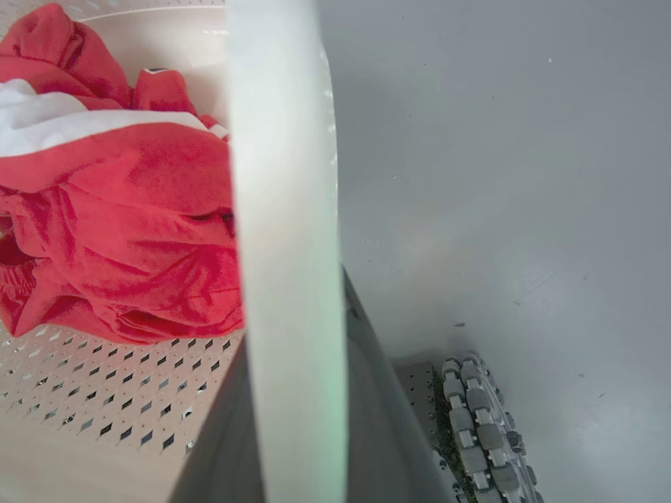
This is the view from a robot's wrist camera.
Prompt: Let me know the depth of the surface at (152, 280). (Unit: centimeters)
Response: roughly 17.2 centimeters

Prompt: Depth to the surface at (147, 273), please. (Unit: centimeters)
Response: roughly 16.8 centimeters

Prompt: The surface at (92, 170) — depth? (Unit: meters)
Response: roughly 0.150 meters

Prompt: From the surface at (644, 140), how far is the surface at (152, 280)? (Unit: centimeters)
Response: roughly 47.1 centimeters

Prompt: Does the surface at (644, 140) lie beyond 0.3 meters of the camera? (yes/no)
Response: yes

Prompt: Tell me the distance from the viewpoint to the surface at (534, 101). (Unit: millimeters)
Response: roughly 365 millimeters

